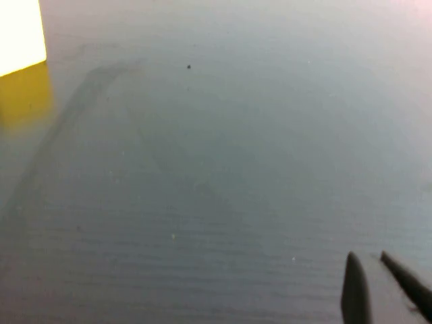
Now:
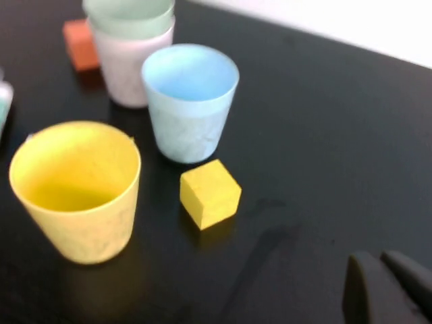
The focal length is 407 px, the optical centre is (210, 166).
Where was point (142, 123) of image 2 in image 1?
out of view
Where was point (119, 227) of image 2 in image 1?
out of view
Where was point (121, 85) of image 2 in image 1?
out of view
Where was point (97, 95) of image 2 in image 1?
out of view
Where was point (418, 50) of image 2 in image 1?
out of view
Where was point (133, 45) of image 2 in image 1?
out of view
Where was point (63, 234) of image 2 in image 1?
out of view
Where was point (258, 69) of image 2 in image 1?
out of view
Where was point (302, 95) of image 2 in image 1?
out of view
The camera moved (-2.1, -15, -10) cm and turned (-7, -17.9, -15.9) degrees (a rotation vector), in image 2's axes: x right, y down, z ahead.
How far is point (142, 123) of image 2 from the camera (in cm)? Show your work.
Same point in image 1: out of view, so can't triangulate
Depth by eye ≈ 41.5 cm
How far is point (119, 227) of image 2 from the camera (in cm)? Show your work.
Same point in image 1: out of view, so can't triangulate
Depth by eye ≈ 28.1 cm
